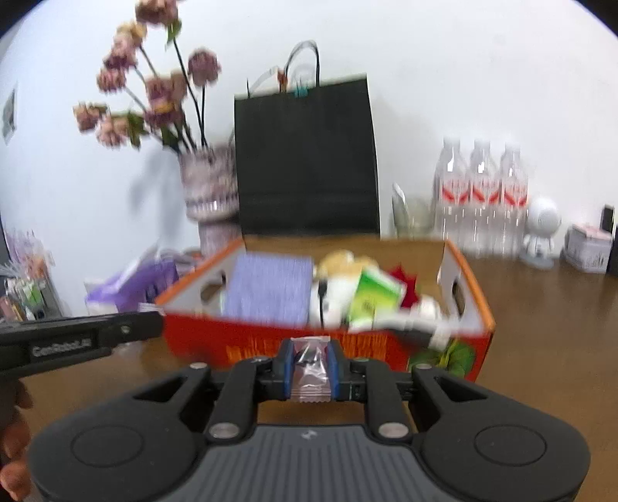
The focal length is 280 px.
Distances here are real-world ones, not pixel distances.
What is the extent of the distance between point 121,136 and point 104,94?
488 millimetres

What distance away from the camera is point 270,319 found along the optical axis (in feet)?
0.997

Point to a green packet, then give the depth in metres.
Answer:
[372, 297], 0.296 metres

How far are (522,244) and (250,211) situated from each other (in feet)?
1.820

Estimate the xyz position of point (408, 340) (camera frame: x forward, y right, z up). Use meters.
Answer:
(0.196, 0.072, -0.044)

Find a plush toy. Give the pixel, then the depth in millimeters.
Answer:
(340, 266), 375 millimeters

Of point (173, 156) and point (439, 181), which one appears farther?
point (173, 156)

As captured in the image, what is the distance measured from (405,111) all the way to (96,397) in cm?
67.2

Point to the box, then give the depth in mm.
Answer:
(386, 344), 216 mm

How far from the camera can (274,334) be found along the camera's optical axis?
9.50 inches

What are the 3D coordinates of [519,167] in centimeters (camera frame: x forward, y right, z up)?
(40.4, 39.6, 21.1)

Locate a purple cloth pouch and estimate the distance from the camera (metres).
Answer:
(269, 290), 0.332 metres

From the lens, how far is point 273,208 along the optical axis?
0.512m

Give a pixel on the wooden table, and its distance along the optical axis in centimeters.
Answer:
(548, 347), 24.7 centimeters

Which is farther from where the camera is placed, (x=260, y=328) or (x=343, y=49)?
(x=343, y=49)

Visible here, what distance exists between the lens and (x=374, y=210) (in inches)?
17.91

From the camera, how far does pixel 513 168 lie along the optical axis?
0.411m

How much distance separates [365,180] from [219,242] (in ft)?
1.071

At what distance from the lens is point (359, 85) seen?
1.224 ft

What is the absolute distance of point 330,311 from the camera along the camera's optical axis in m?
0.318

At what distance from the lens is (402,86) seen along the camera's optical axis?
444 mm

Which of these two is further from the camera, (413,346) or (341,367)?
(413,346)
